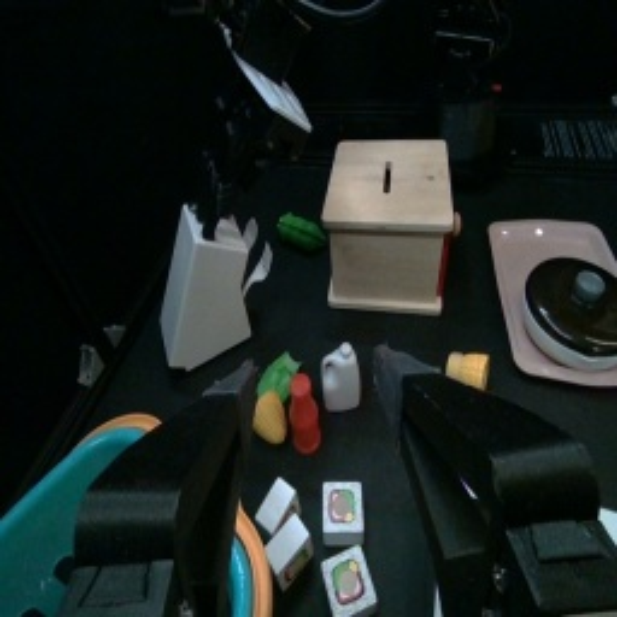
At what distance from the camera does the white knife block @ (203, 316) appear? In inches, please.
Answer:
About 18.2 inches
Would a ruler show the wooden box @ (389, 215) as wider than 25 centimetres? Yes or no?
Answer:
No
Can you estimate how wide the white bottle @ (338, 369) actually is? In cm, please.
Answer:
About 3.9 centimetres
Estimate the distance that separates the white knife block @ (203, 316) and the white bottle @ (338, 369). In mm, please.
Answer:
About 177 millimetres
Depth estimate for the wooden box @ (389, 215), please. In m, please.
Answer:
About 0.445 metres
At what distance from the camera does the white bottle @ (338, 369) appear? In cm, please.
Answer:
About 39.7 centimetres
